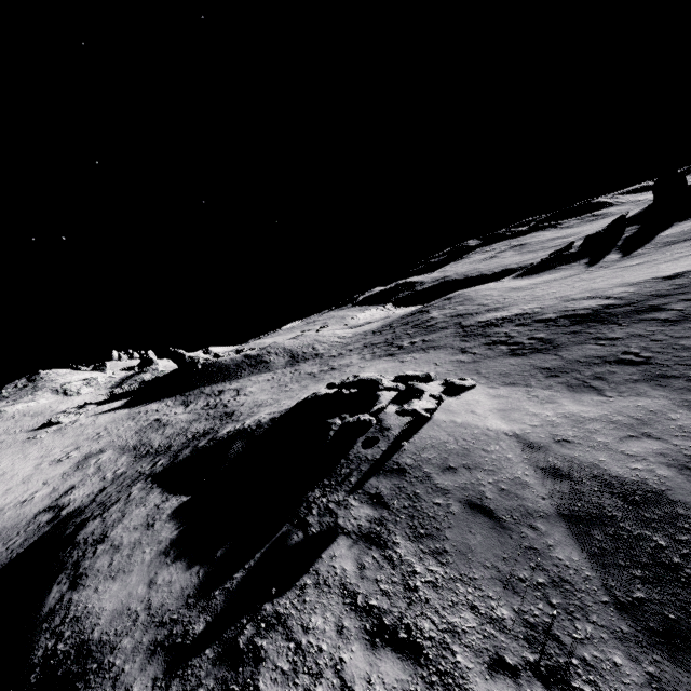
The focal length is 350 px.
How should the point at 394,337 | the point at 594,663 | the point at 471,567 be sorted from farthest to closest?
1. the point at 394,337
2. the point at 471,567
3. the point at 594,663

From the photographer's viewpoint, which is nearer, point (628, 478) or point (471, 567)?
point (471, 567)

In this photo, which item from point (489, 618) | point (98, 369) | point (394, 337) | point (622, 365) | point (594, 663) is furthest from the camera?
point (98, 369)

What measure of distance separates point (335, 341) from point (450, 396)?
95.7 feet

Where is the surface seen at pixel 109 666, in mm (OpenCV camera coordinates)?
(-4380, 5963, 6414)

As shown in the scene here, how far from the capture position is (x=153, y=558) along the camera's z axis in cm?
928

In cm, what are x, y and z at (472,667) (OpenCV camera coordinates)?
(184, 467, 501)

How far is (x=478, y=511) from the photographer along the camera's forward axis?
7.52m

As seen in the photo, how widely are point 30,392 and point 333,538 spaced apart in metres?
58.5

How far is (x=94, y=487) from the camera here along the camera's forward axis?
18.8 meters

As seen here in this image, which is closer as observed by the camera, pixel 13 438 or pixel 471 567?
pixel 471 567

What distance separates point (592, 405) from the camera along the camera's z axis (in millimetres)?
9578

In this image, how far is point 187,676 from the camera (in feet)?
18.5

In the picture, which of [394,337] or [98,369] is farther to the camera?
[98,369]

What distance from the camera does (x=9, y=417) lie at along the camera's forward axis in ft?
133

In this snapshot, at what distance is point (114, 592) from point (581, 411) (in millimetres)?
12836

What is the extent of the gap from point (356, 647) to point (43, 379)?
6562 cm

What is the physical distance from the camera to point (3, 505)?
65.1 feet

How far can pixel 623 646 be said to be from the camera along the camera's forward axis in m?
4.90

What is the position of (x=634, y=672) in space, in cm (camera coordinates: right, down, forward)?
(388, 439, 464)

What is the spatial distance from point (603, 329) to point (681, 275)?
23.7 feet

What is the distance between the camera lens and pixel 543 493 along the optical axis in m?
7.44

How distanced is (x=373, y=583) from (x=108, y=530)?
33.0ft
